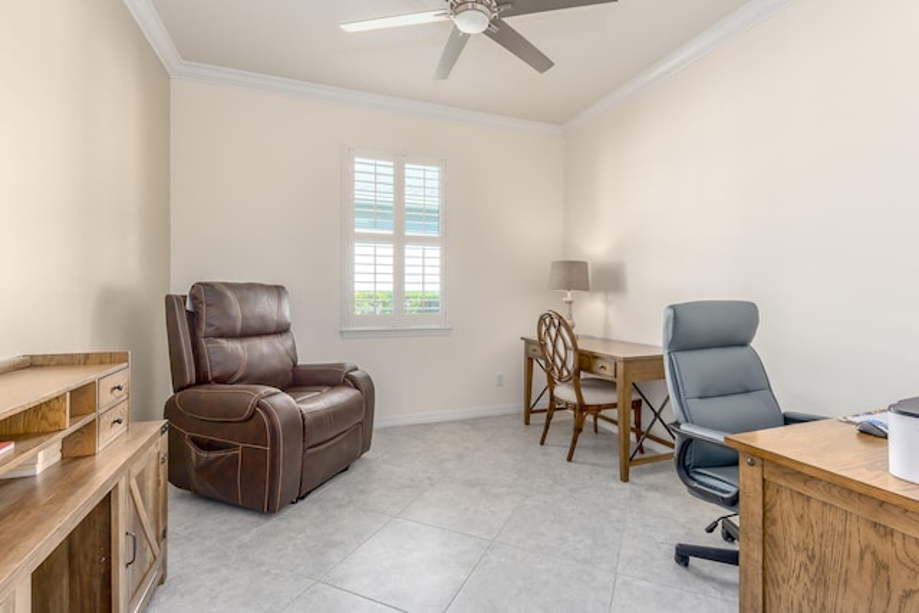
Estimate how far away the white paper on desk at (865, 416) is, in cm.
142.2
